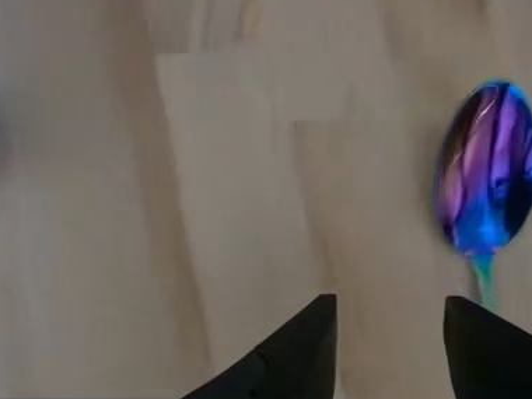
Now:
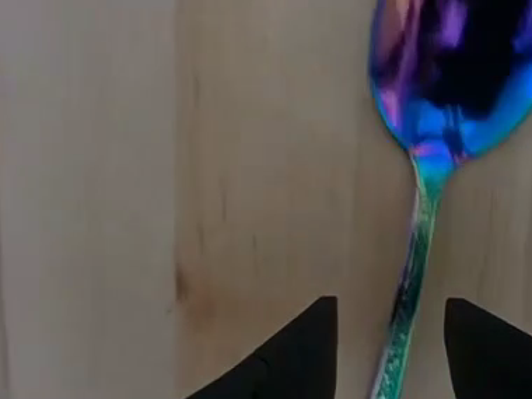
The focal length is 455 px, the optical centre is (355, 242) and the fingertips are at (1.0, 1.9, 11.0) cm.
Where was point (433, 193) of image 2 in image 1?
[485, 271]
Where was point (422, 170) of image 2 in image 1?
[474, 261]
